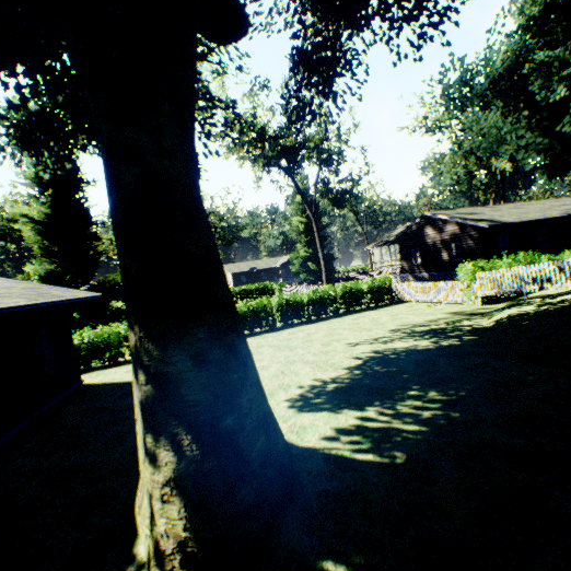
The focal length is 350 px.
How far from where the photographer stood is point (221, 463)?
441cm

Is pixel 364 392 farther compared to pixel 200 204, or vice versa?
pixel 364 392

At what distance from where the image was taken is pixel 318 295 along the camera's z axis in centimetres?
2244

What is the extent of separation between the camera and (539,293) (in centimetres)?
1658

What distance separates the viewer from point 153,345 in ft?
15.7

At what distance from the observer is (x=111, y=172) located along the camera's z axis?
4.96 metres

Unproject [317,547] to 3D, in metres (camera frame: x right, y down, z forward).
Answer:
(0.40, 3.28, 4.21)

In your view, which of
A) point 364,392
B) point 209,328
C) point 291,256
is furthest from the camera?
point 291,256

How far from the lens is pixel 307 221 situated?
4877cm

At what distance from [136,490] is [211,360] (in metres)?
3.42

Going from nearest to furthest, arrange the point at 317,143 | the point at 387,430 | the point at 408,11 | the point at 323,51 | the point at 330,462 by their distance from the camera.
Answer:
the point at 330,462 → the point at 387,430 → the point at 408,11 → the point at 323,51 → the point at 317,143

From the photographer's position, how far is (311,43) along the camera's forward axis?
50.0ft

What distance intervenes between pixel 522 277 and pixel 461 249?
1513cm

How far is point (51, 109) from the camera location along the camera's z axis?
11.8 metres

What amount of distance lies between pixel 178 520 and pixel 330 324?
1617 centimetres

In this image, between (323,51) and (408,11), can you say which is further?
(323,51)

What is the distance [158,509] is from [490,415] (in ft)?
20.3

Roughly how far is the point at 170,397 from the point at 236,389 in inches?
35.0

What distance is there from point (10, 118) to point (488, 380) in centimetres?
1536

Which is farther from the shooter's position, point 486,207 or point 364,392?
point 486,207

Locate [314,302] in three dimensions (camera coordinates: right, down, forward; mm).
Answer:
(1864, 1114, 22198)

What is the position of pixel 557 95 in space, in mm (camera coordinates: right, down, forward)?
(15258, -10609, 19591)

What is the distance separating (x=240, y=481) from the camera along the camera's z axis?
443 centimetres
